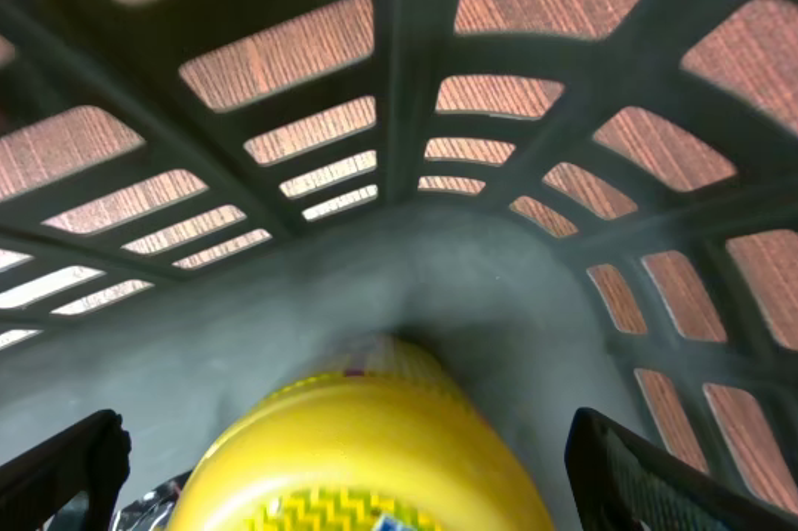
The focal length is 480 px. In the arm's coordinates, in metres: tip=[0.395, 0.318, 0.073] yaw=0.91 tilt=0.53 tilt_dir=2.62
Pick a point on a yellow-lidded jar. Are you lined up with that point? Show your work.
Yellow-lidded jar: at (364, 451)
Where the gripper would land: (342, 435)
Offset right in the image ≈ 0.006 m
Offset up in the image ≈ 0.009 m (measured parallel to the ground, though from here the point appears below the landing spot)
Image right, in the arm's axes = (cos(yaw), sin(yaw)) = (cos(0.91), sin(0.91)) = (0.614, 0.790)
Image up, in the arm's axes = (-sin(yaw), cos(yaw)) = (-0.790, 0.614)
Move = offset right * image right + offset up * image up = 0.006 * (0.614, 0.790) + 0.009 * (-0.790, 0.614) = (-0.003, 0.010) m
Goal = tip + move = (0.395, 0.318) + (-0.003, 0.010) = (0.392, 0.328) m
Distance to move = sqrt((-0.003)^2 + 0.010^2) = 0.010 m
Lined up (within 0.02 m)? 0.010 < 0.02, so yes
